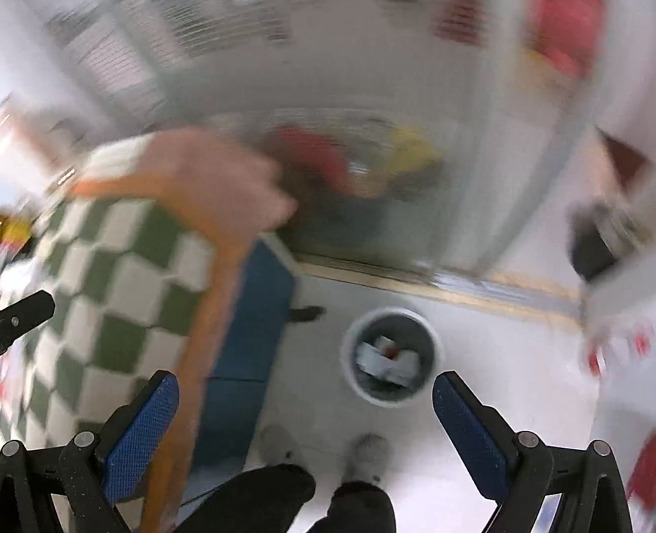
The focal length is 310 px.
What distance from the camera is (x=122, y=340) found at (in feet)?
1.04

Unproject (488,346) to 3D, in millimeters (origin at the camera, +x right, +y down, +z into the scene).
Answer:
(539, 255, 897)

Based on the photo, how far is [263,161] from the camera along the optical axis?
542 millimetres

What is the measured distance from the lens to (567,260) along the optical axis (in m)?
0.94

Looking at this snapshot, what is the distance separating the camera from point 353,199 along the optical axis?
27.15 inches

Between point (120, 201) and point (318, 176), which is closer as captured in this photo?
point (120, 201)

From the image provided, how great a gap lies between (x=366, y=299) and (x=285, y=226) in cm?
36.2

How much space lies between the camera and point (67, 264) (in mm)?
343

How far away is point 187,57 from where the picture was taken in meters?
0.37

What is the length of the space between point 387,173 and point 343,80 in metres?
0.22

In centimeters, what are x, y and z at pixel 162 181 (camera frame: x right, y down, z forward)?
(-21.9, -11.8, 35.6)

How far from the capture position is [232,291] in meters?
0.52

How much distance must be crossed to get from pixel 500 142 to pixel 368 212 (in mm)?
370

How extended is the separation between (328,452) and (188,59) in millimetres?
1082

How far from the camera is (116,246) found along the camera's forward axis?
327 mm

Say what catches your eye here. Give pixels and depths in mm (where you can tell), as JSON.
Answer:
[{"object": "glass partition", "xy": [407, 172]}, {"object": "blue panel", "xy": [253, 326], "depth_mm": 717}, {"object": "round grey waste bin", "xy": [389, 353], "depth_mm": 859}]

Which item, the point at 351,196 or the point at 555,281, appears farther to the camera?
the point at 555,281

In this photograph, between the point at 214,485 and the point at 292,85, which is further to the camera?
the point at 214,485
